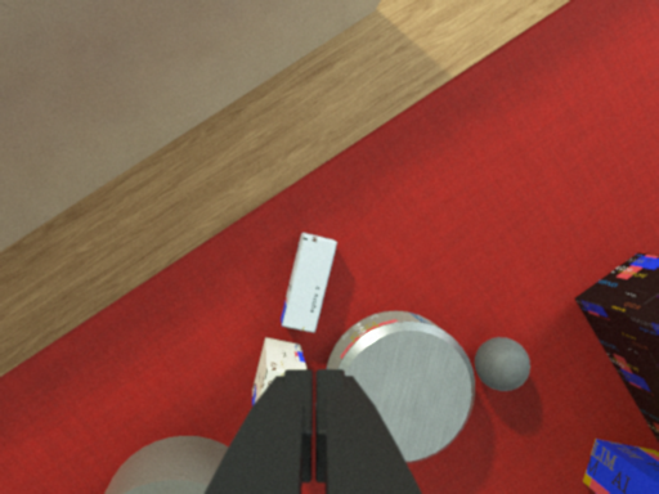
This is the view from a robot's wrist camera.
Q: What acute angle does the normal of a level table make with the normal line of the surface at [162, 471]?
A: about 90 deg
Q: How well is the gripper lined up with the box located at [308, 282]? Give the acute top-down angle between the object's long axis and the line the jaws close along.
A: about 77 deg
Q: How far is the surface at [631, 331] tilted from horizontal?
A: about 90 deg
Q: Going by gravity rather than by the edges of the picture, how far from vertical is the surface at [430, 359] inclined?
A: about 90 deg
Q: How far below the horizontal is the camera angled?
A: about 80 deg
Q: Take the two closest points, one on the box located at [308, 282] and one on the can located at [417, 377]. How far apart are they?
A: about 18 millimeters
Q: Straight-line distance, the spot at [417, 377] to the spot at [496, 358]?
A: about 52 millimeters
